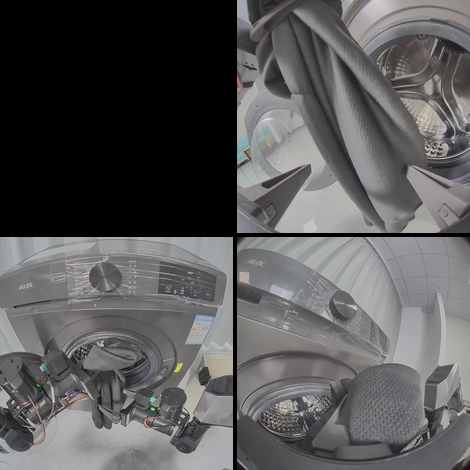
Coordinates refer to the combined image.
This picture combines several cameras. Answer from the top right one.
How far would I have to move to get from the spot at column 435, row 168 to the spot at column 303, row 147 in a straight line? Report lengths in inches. 15.4 in
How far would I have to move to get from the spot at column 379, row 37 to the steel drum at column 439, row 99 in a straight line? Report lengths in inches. 13.9 in
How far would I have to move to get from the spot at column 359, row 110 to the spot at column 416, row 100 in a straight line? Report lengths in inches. 17.0 in
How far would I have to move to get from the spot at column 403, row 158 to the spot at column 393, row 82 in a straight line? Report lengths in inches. 16.5 in
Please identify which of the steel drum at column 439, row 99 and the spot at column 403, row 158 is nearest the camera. the spot at column 403, row 158
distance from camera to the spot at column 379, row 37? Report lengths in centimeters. 11.7 cm
